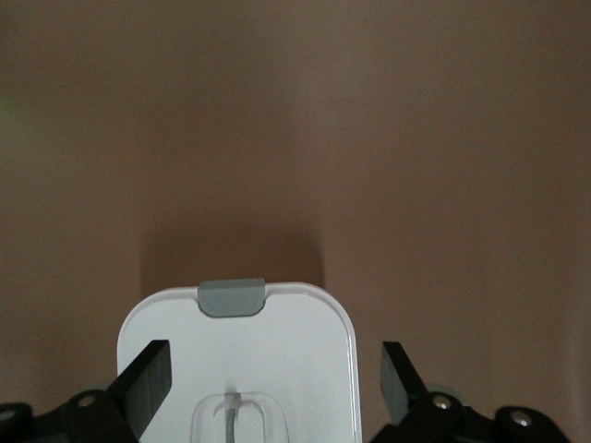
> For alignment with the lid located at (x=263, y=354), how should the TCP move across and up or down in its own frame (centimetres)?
left by 2.4 centimetres and down by 7.9 centimetres
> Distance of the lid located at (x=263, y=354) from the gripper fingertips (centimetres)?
19.4 centimetres
